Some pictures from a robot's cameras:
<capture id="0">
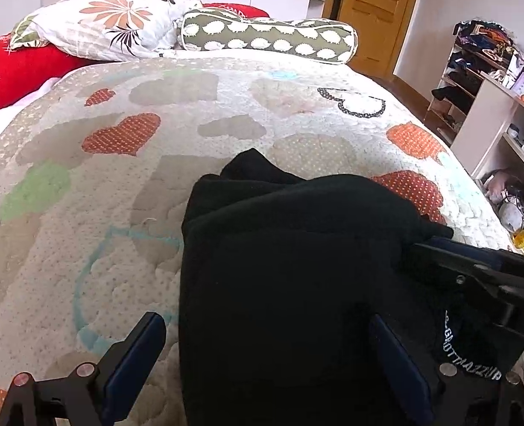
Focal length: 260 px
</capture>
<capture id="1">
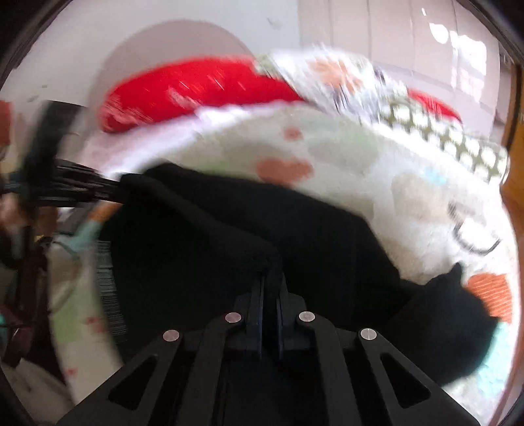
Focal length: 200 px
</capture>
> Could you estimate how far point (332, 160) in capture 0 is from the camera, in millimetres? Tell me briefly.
Around 236 millimeters.
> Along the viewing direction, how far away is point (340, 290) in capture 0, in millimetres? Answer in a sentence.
The depth is 120 millimeters.
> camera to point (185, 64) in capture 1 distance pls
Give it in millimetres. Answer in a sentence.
It's roughly 539 millimeters from the lens.
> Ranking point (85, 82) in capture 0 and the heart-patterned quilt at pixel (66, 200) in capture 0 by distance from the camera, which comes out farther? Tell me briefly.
point (85, 82) in capture 0
